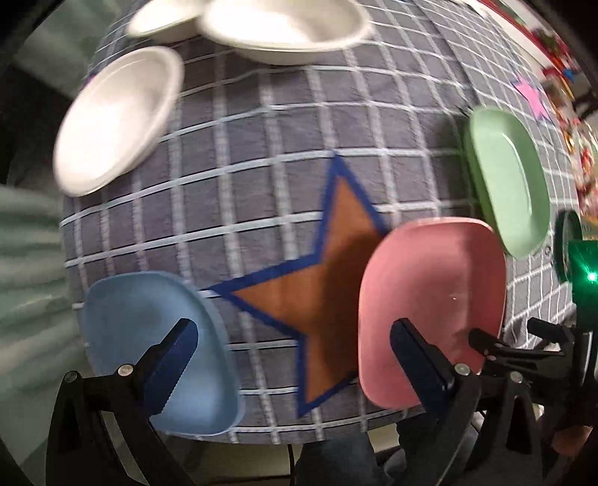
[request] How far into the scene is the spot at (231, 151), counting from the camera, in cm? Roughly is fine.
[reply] 14
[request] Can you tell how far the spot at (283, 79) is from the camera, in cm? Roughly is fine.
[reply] 13
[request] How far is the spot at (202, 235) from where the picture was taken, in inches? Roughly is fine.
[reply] 6
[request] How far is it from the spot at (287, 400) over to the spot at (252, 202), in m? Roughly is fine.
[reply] 0.15
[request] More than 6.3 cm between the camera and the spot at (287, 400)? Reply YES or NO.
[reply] YES
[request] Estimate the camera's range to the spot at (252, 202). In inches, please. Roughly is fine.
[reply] 6
